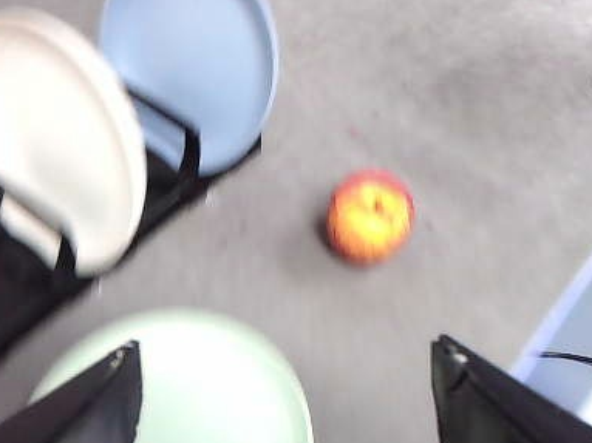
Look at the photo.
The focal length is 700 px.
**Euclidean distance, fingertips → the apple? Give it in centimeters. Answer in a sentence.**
The Euclidean distance from the gripper fingertips to the apple is 43.1 cm.

